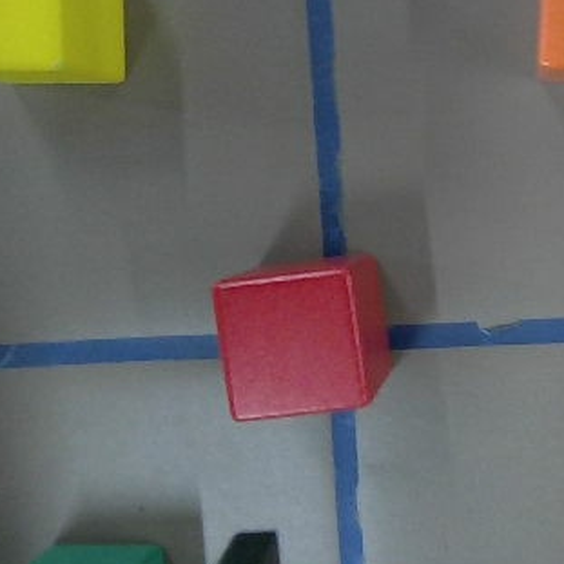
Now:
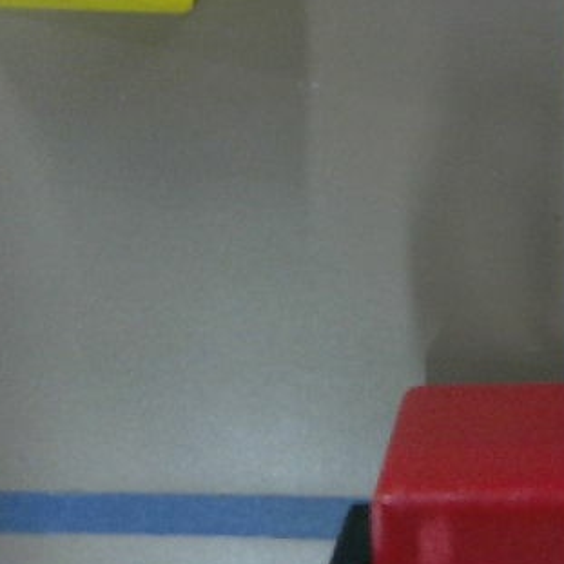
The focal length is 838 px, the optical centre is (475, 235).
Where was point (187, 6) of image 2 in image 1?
[121, 79]
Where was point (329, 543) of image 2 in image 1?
[207, 360]
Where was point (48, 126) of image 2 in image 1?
[52, 142]
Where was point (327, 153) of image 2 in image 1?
[194, 149]
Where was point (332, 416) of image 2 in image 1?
[203, 289]
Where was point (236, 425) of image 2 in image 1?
[153, 297]
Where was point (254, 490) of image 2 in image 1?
[164, 333]
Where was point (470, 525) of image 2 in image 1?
[238, 295]
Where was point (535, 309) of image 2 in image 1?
[305, 225]
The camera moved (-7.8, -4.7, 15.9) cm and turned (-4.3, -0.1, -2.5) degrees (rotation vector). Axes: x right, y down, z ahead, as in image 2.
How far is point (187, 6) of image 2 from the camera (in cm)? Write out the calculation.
Match in image 1: (121, 79)
Lens distortion: small
Without the rotation = (121, 79) rotated by (4.3, 0.1, 2.5) degrees = (125, -3)
Shift in x = 125 - 187 = -62 px
Pixels from centre = 125 - 475 = -350 px
Depth = (focal length × move right - pixels from centre × move ahead) / shift = (838 × (-7.8) - (-350) × 15.9) / (-62) = (-6536.4 - (-5565)) / (-62) = -971.4 / (-62) = 15.7 cm
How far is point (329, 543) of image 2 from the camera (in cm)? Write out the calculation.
Match in image 1: (207, 360)
Lens distortion: small
Without the rotation = (207, 360) rotated by (4.3, 0.1, 2.5) degrees = (207, 285)
Shift in y = 285 - 543 = -258 px
Pixels from centre = 285 - 235 = 50 px
Depth = (focal length × move down - pixels from centre × move ahead) / shift = (838 × (-4.7) - 50 × 15.9) / (-258) = (-3938.6 - 795) / (-258) = -4733.6 / (-258) = 18.3 cm
